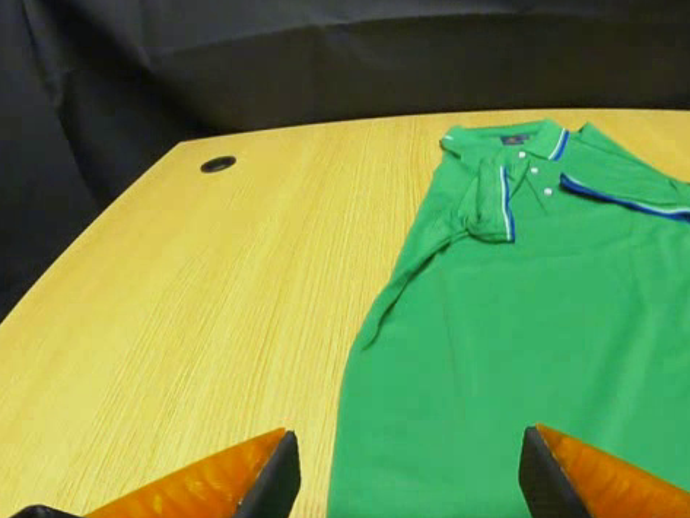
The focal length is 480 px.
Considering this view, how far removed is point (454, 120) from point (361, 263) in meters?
0.39

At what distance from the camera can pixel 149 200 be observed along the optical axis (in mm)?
582

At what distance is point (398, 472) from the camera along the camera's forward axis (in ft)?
0.74

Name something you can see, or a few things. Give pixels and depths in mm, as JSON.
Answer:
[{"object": "green polo shirt", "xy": [595, 348], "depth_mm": 263}, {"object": "wooden table", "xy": [185, 304], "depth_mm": 384}, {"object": "chest", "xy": [575, 285], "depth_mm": 313}]

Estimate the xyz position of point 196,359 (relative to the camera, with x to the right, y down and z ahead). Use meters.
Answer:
(-0.112, 0.084, 0.327)

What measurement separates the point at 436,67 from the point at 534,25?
17.0 cm

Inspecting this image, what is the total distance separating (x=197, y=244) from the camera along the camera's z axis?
465 mm

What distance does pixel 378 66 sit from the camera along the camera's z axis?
66.0 centimetres

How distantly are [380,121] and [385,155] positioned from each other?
149 mm

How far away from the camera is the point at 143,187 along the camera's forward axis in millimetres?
627

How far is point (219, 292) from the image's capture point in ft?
1.28

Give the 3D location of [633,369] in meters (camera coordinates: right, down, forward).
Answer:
(0.176, 0.080, 0.240)

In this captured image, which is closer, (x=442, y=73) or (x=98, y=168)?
(x=442, y=73)

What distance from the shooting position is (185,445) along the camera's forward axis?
0.26 m

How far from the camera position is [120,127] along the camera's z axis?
2.510ft

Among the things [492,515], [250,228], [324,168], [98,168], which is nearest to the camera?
[492,515]

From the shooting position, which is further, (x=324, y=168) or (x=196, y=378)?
(x=324, y=168)

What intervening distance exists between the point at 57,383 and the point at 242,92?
579 millimetres
